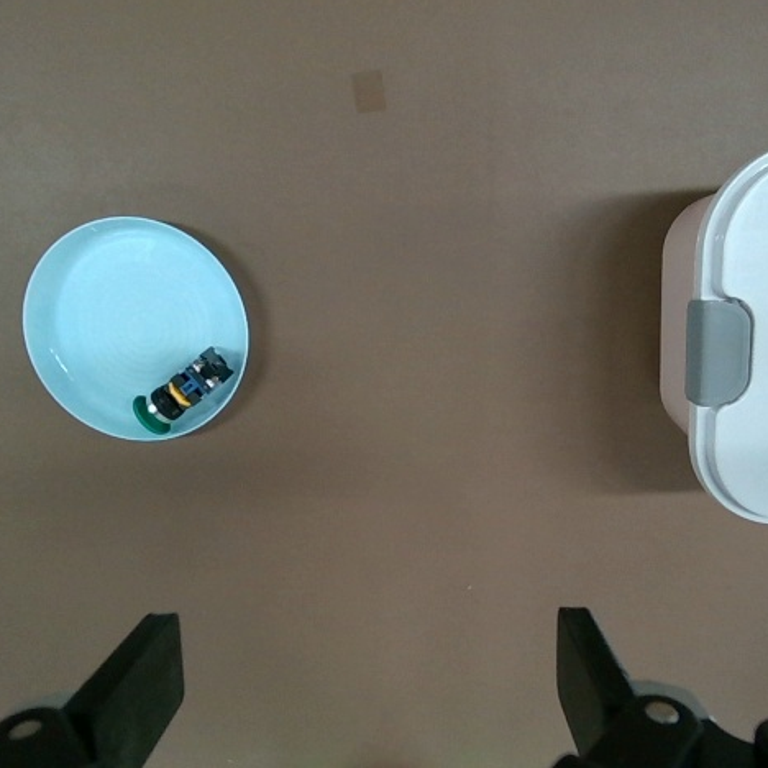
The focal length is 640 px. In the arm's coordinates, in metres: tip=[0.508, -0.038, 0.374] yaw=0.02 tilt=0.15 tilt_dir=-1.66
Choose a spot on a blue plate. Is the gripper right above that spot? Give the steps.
Blue plate: at (130, 299)
Spot straight below the gripper: (408, 348)
Offset right in the image ≈ -0.231 m
Offset up in the image ≈ 0.046 m
Image right, in the arm's axes = (cos(yaw), sin(yaw)) = (cos(0.02), sin(0.02)) = (1.000, 0.020)
Image up, in the arm's axes = (-sin(yaw), cos(yaw)) = (-0.020, 1.000)
Move = offset right × image right + offset up × image up = -0.231 × (1.000, 0.020) + 0.046 × (-0.020, 1.000) = (-0.232, 0.041) m
Target = tip + move = (0.508, -0.038) + (-0.232, 0.041) = (0.276, 0.003) m
Distance to move = √((-0.232)² + 0.041²) = 0.236 m
Lined up (within 0.02 m)? 0.236 ≥ 0.02, so no
